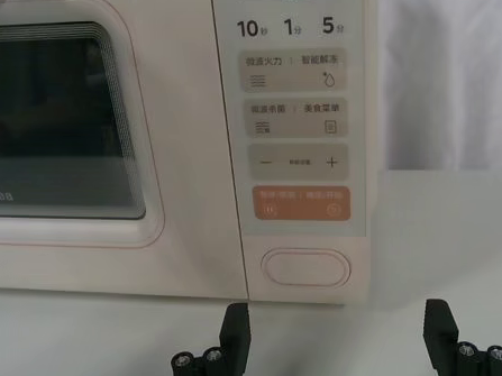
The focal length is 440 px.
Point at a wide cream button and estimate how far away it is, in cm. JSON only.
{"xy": [307, 268], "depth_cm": 28.5}
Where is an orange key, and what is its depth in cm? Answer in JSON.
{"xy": [300, 204], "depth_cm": 26.7}
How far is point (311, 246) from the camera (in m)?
0.278
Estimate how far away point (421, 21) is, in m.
0.559
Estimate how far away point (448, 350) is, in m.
0.152
